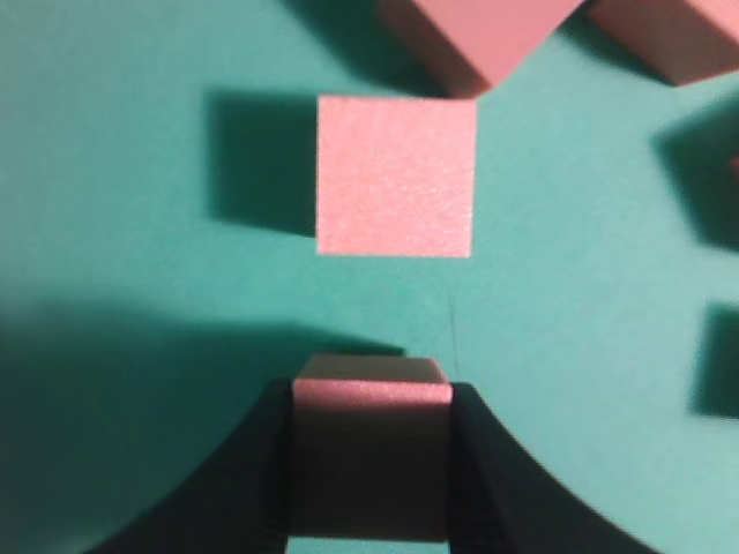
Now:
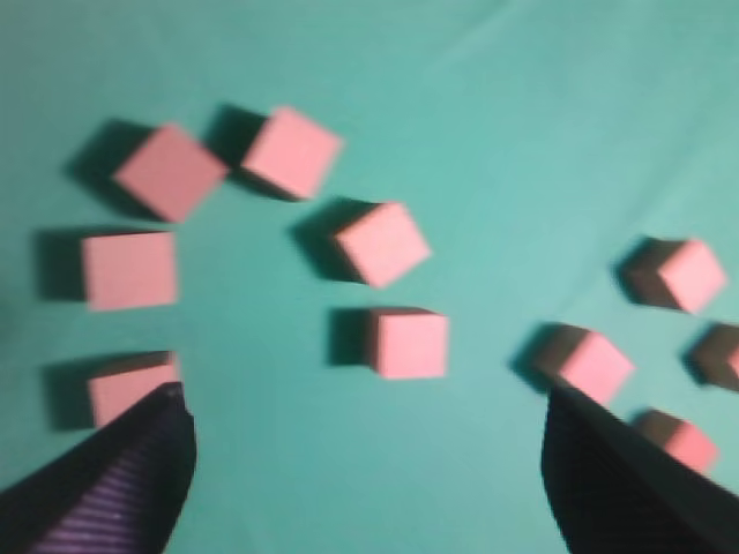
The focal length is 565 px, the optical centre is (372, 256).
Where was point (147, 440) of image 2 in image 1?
on the gripper
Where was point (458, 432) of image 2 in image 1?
out of view
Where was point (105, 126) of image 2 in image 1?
out of view
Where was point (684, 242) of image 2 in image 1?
out of view
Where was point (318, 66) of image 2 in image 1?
out of view
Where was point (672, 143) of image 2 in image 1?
out of view
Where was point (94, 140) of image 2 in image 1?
out of view
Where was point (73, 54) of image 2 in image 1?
out of view
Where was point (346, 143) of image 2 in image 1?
out of view
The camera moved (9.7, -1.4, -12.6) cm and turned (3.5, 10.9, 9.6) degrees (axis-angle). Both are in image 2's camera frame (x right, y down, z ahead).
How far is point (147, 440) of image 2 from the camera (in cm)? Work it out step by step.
Match in image 1: it moves with the camera, so can't triangulate
Depth by eye: about 9.5 cm
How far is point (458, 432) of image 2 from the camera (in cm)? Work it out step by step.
Match in image 1: out of view, so can't triangulate
Depth by eye: about 31.7 cm
